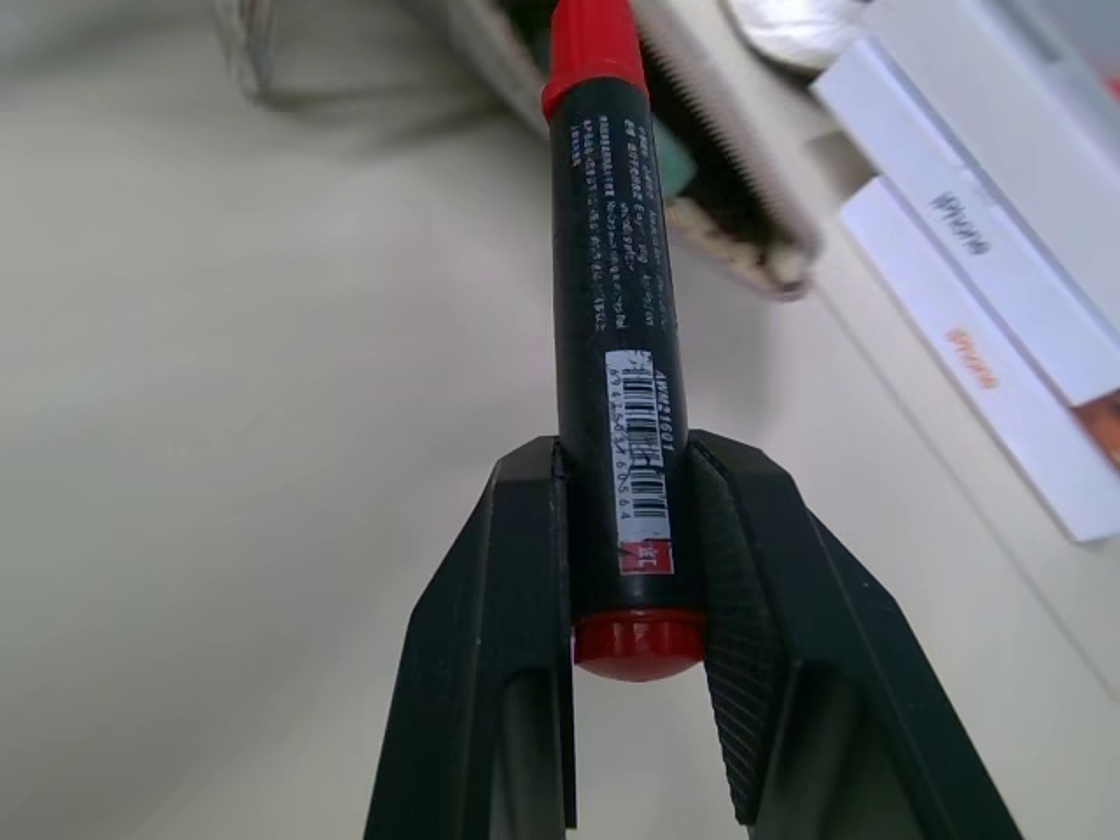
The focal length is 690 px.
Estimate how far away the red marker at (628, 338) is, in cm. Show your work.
Physical span ≈ 1.7 cm
Opposite edges: (555, 343), (675, 336)
Span in the image = √((675 − 555)² + (343 − 336)²) = 120 px
Distance from the camera = focal length × physical span ÷ span in the image = 690 × 1.7 ÷ 120 = 9.8 cm
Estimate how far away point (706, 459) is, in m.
0.08
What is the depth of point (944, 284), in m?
0.30
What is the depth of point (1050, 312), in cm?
27.9
